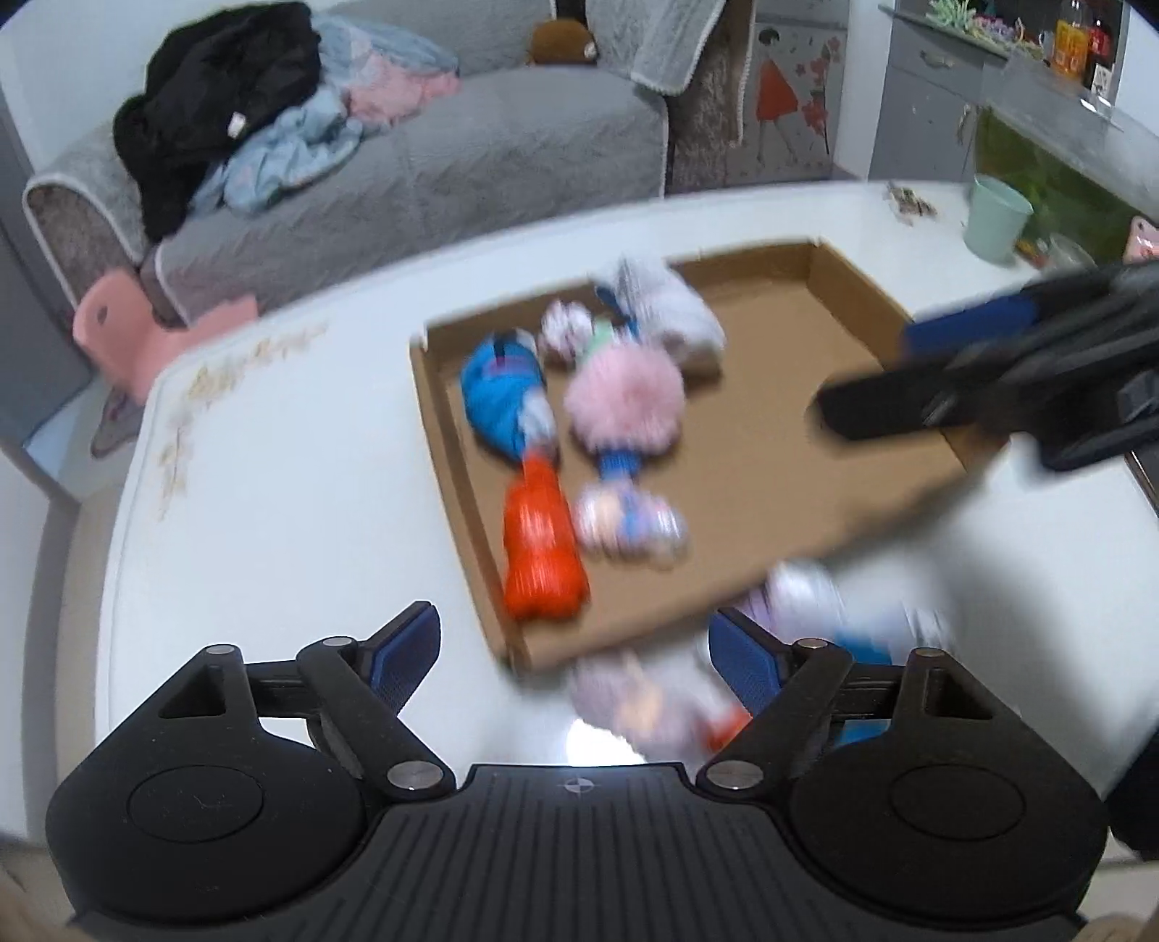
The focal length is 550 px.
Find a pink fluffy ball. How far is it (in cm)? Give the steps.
Pixel: (625, 397)
Endpoints: (565, 396), (684, 399)
Size in pixels = sqrt((684 - 565)**2 + (399 - 396)**2) = 119 px
Actual size ~ 6.6 cm
Depth = focal length * actual size / size in pixels = 550 * 6.6 / 119 = 30.5 cm
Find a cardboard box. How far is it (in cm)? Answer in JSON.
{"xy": [762, 488], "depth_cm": 30.1}
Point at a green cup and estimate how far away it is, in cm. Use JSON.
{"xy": [999, 211], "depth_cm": 38.5}
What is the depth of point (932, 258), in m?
0.44
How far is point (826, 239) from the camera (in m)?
0.46
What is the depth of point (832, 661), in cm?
9.0
